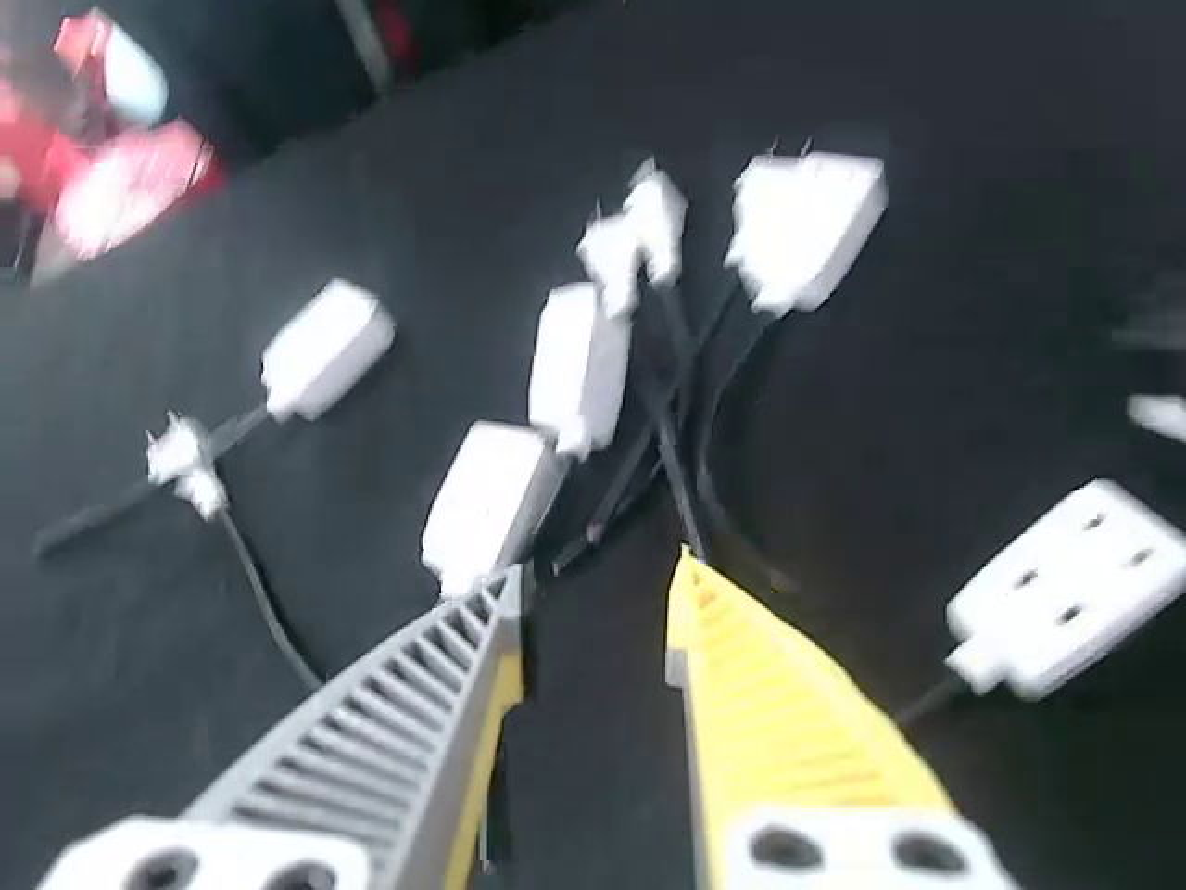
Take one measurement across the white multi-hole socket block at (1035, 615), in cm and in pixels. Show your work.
Actual span ≈ 6.0 cm
Edges: (961, 676), (1158, 517)
Span in the image = √((1158 − 961)² + (676 − 517)²) = 253 px
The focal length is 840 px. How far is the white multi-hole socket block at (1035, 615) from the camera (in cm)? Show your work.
Depth = focal length × actual span / span in the image = 840 × 6.0 / 253 = 19.9 cm
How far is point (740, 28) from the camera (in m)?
0.377
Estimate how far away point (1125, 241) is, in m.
0.266
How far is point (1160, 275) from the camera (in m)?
0.257
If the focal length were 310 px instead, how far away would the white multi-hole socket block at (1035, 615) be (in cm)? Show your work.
Depth = focal length × actual span / span in the image = 310 × 6.0 / 253 = 7.4 cm
